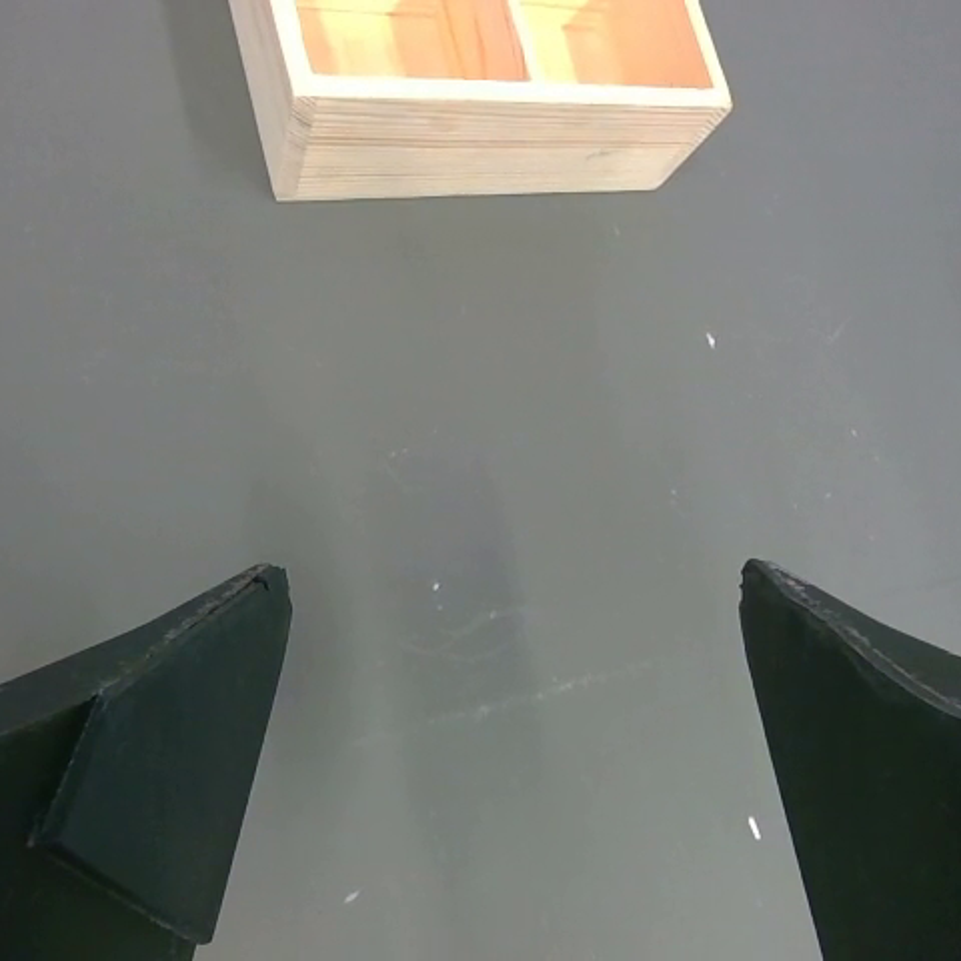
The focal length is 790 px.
Q: tcp to the wooden tray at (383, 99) along the approach axis, how far
1) 100 mm
2) 245 mm
3) 156 mm
4) 384 mm
A: 3
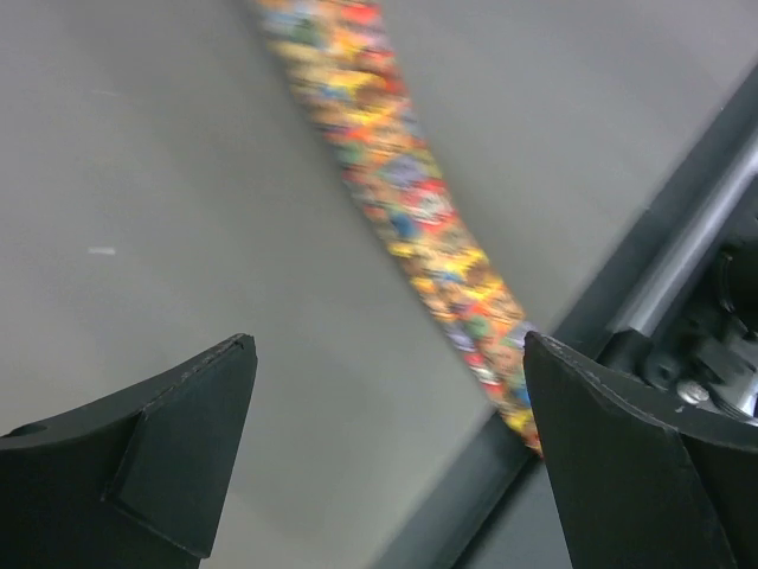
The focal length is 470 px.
Q: tcp to the fabric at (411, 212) along the approach axis, how far
1) 52 mm
2) 103 mm
A: 2
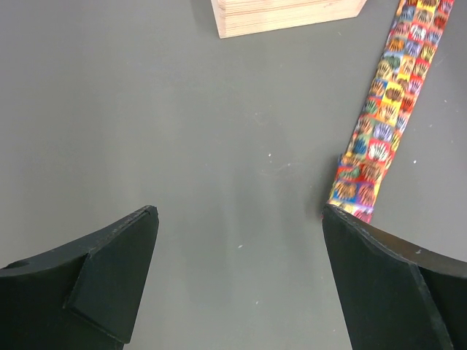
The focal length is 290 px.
Q: tcp to the fabric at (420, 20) along the approach axis, how far
1) 261 mm
2) 62 mm
3) 127 mm
4) 535 mm
A: 1
